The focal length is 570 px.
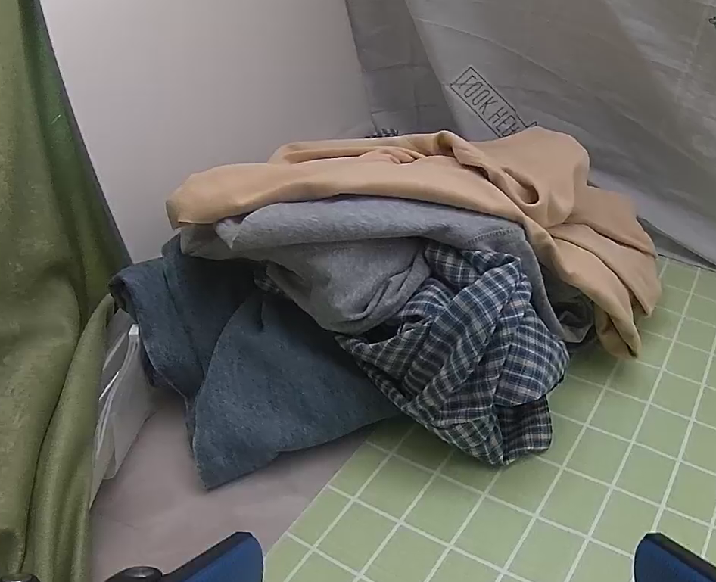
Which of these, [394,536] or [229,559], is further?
[394,536]

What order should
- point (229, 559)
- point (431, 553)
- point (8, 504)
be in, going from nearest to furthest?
point (229, 559), point (431, 553), point (8, 504)

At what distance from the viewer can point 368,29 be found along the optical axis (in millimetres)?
767

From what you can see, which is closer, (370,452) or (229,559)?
(229,559)

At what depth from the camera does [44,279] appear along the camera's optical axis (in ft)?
1.71

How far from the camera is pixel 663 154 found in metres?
0.56

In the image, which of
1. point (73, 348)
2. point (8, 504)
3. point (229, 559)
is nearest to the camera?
point (229, 559)

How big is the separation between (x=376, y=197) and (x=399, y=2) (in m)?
0.44

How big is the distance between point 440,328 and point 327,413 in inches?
4.57

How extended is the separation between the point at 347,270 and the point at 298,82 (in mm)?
444

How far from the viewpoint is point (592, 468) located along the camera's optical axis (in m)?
0.37

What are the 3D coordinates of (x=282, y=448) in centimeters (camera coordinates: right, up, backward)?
(-5.9, -11.7, -41.3)

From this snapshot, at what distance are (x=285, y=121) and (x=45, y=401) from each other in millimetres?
455

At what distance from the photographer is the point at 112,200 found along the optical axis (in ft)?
1.87

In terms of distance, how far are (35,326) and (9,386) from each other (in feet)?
0.23

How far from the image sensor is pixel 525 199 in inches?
16.82

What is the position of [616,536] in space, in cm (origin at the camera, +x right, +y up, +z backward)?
(16.9, -15.9, -31.7)

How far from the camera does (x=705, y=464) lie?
34.9 cm

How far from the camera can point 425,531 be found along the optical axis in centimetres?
35.0

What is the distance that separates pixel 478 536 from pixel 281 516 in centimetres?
14.2

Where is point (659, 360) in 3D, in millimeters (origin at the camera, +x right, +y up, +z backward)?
(269, -55, -451)

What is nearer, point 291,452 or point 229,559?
point 229,559

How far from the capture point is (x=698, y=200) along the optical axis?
55.0 centimetres
